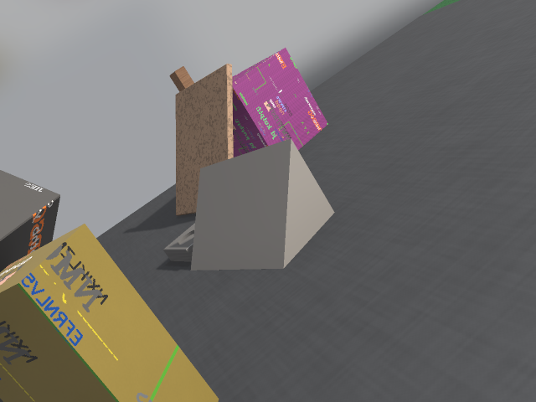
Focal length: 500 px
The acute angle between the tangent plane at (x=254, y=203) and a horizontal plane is 45 degrees.
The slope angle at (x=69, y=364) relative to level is 90 degrees.
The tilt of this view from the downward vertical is 74 degrees.
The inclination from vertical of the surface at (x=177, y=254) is 1 degree.
